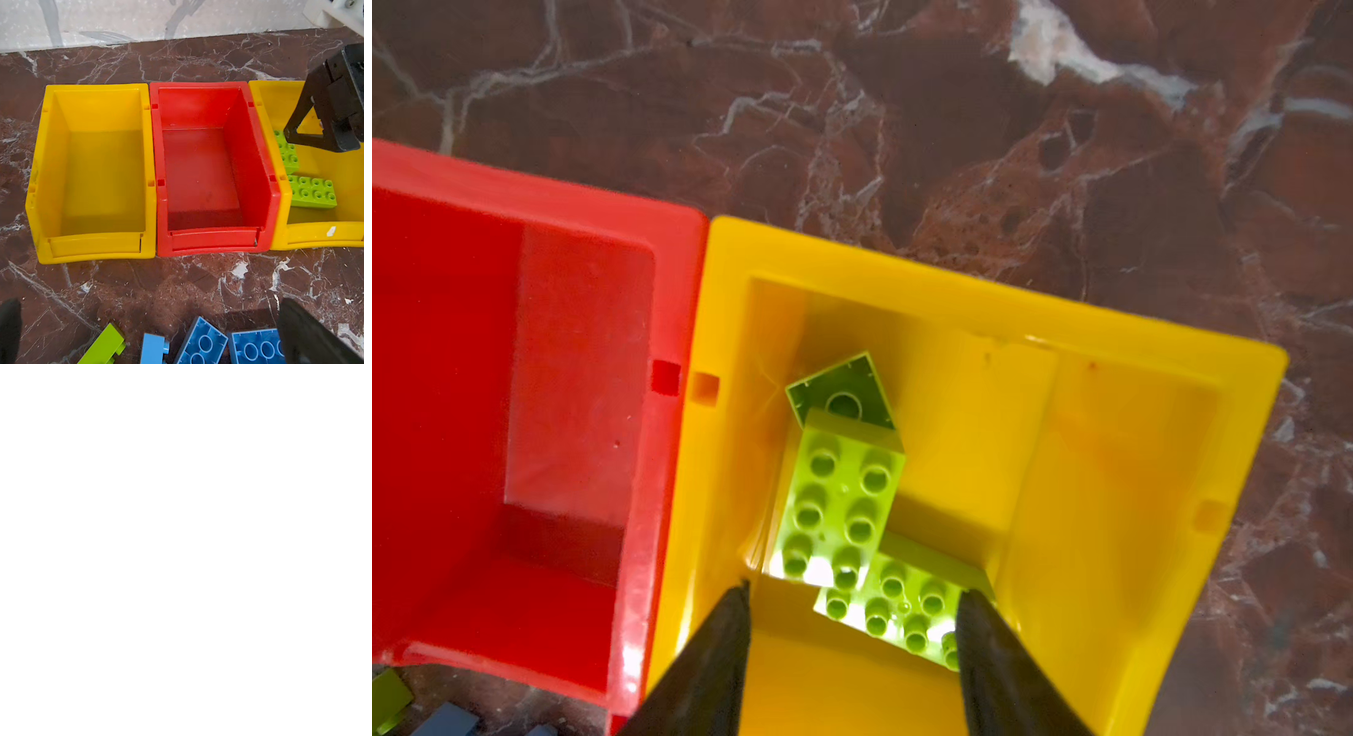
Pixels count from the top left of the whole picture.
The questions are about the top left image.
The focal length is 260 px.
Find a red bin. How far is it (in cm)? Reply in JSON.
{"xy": [215, 89], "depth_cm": 31.2}
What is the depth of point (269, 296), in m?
0.284
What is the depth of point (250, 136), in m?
0.292
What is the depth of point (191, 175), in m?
0.342
